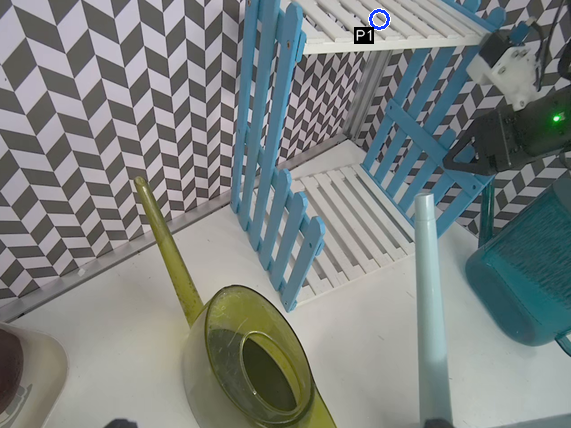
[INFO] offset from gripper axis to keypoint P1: 138 mm to the right; 148 mm up
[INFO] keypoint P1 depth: 330 mm
